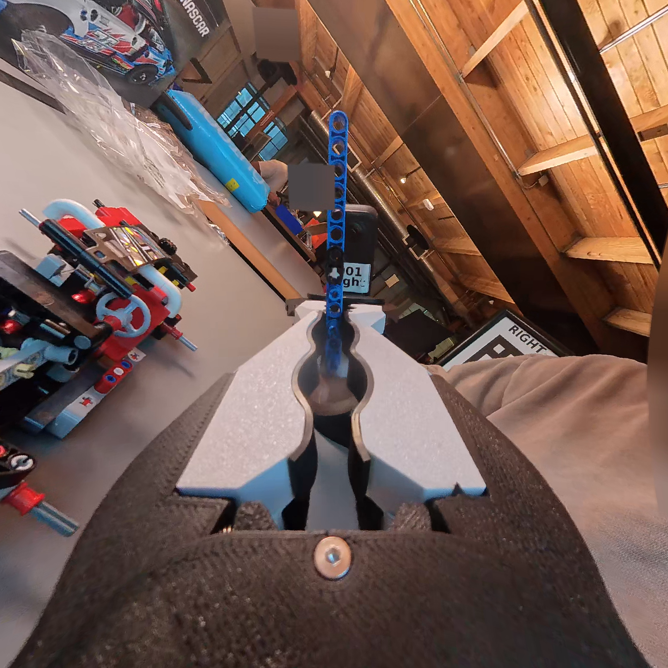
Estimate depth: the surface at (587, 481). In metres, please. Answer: roughly 0.233 meters
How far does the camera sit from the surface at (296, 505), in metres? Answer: roughly 0.224 meters
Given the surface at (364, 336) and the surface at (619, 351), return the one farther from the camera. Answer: the surface at (619, 351)
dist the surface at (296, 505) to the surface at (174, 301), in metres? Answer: roughly 0.164 meters
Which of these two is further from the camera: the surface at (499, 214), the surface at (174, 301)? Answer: the surface at (499, 214)
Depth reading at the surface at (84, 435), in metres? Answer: roughly 0.148 meters
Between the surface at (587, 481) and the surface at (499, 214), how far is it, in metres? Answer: roughly 4.494 meters
